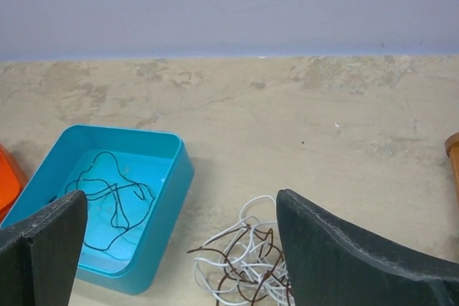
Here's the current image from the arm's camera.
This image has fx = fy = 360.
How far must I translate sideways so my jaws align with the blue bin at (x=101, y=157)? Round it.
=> 5 in to the left, more or less.
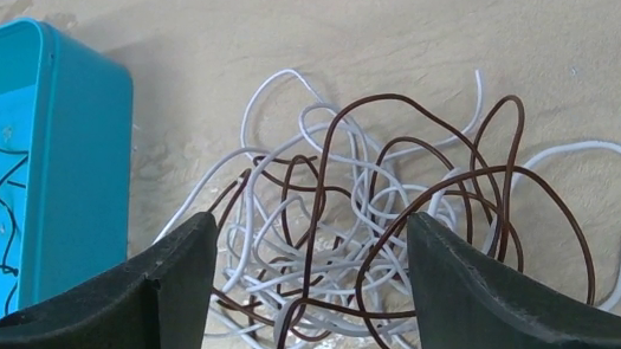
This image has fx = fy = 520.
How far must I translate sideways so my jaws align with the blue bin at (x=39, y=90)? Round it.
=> 5 in to the left, more or less.
